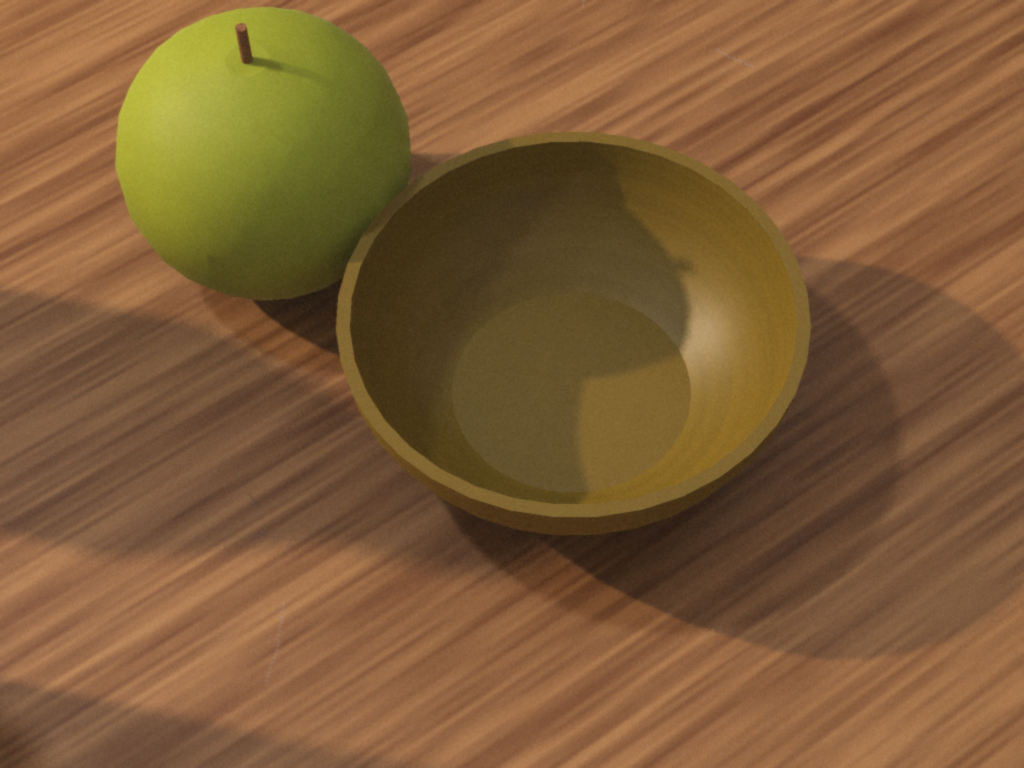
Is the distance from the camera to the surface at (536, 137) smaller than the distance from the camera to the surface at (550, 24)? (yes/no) Yes.
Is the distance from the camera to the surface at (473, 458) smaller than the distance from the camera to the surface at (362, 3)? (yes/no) Yes.
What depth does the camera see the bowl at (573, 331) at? Approximately 450 millimetres.
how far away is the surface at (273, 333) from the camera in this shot Approximately 456 millimetres.
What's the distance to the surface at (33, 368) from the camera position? Approximately 451 millimetres.
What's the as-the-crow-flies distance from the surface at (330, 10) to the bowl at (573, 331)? Approximately 126 millimetres.
